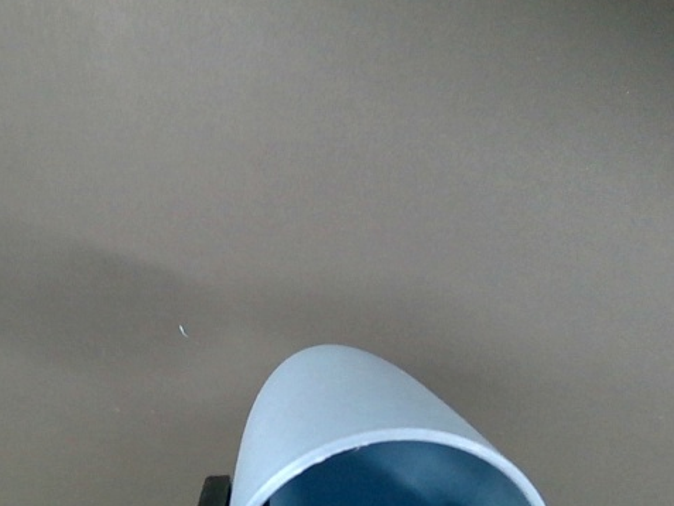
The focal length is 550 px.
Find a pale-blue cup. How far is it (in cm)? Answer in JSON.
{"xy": [382, 502], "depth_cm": 19.8}
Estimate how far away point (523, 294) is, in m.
0.35
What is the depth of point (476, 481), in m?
0.16
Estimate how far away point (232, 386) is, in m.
0.38
